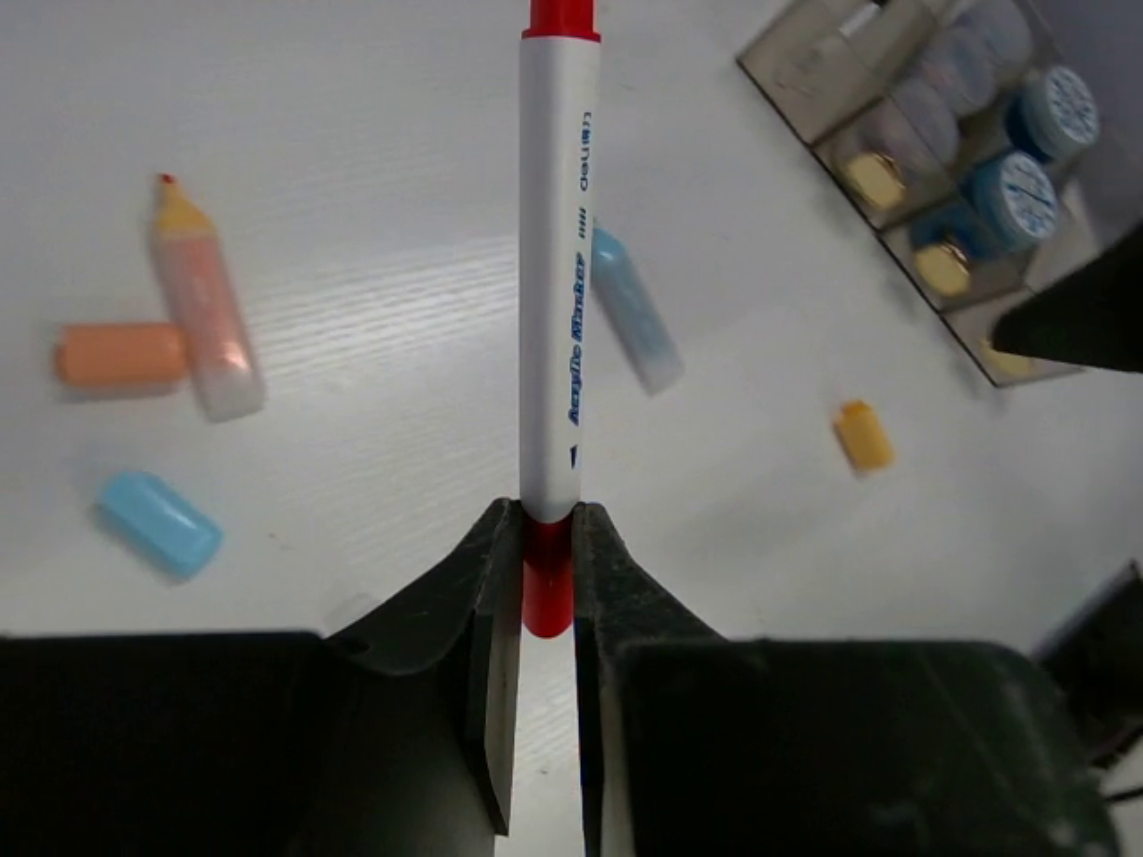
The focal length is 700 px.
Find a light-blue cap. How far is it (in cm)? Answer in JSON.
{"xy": [158, 522], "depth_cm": 26.1}
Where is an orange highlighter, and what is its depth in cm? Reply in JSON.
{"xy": [204, 304], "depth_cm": 28.3}
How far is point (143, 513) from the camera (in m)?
0.259
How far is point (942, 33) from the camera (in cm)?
49.0
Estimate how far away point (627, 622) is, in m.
0.082
